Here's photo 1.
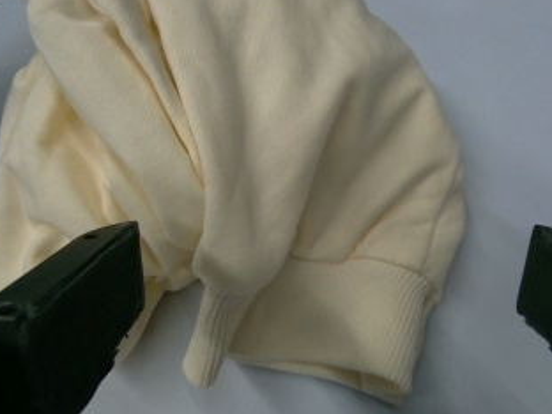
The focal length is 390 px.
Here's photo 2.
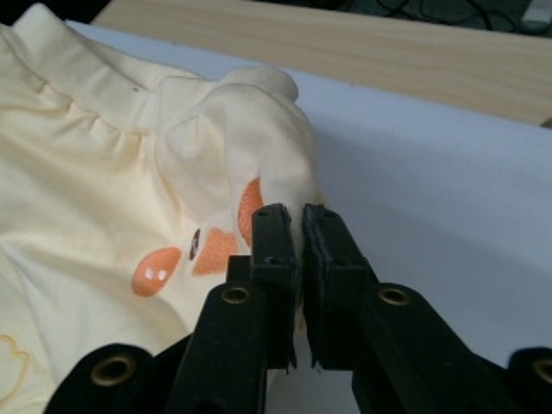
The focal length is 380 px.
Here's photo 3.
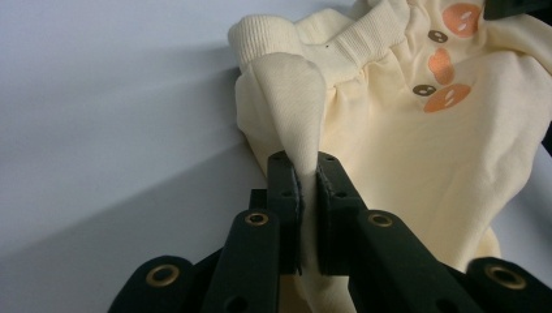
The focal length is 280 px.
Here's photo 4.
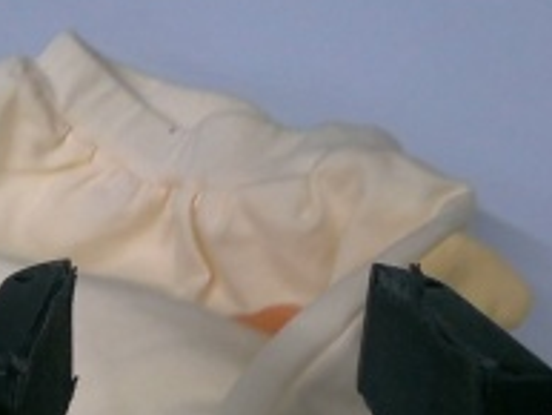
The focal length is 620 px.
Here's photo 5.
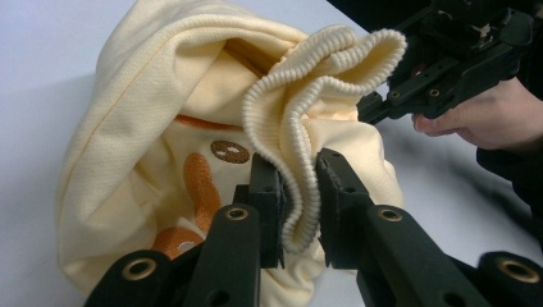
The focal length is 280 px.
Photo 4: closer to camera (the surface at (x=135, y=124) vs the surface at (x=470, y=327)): The surface at (x=470, y=327)
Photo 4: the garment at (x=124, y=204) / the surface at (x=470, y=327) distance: 8 in
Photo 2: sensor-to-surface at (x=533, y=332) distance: 7 in
